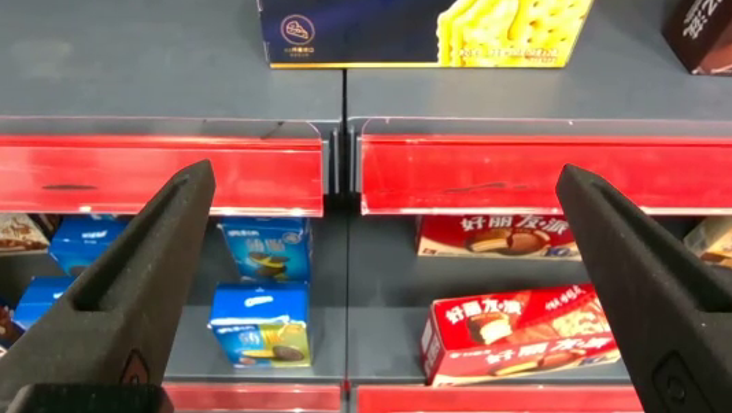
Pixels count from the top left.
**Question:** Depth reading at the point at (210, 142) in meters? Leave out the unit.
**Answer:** 0.212

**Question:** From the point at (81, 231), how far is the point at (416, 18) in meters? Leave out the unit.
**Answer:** 0.436

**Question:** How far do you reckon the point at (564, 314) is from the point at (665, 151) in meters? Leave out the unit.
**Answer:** 0.275

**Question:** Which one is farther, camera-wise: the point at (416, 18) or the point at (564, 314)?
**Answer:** point at (564, 314)

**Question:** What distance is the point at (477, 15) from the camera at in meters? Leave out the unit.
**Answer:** 0.214

